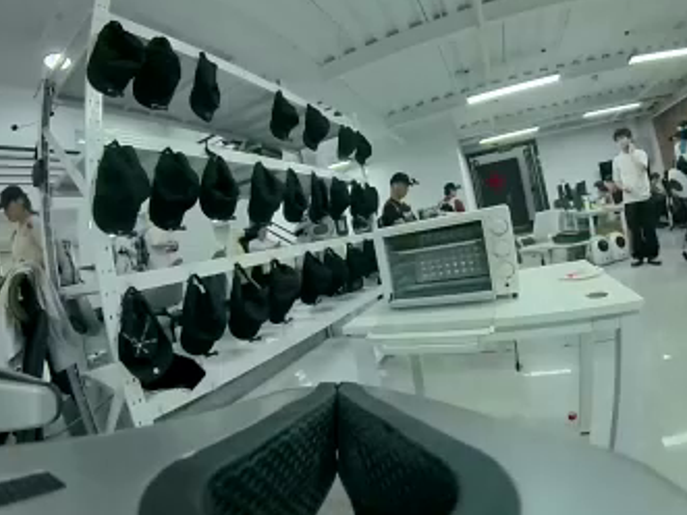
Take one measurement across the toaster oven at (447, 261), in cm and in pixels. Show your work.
True size ≈ 41.6 cm
Edges: (382, 273), (515, 249)
Apparent size = √((515 − 382)² + (273 − 249)²) = 135 px
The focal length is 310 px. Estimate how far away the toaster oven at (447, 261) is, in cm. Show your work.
Depth = focal length × true size / apparent size = 310 × 41.6 / 135 = 95.5 cm
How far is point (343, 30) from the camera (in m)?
2.59
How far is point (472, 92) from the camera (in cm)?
411.7
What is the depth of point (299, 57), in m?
2.85
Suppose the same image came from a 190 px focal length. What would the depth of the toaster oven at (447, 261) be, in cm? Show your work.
Depth = focal length × true size / apparent size = 190 × 41.6 / 135 = 58.5 cm
